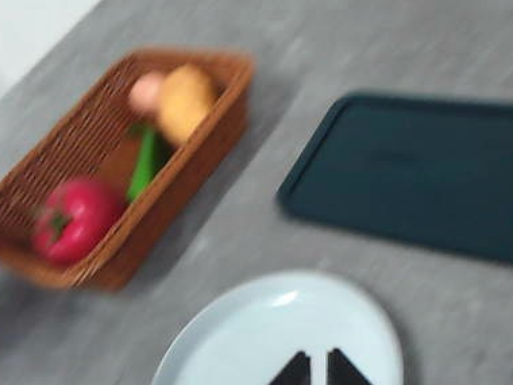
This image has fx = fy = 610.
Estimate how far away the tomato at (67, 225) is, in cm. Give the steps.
Real size ≈ 8.1 cm
Edges: (43, 256), (103, 183)
Apparent size = √((103 − 43)² + (256 − 183)²) = 94 px
Distance from the camera = focal length × real size / apparent size = 610 × 8.1 / 94 = 52.6 cm
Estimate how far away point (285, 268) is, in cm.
49.7
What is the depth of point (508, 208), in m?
0.46
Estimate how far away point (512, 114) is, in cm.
51.7
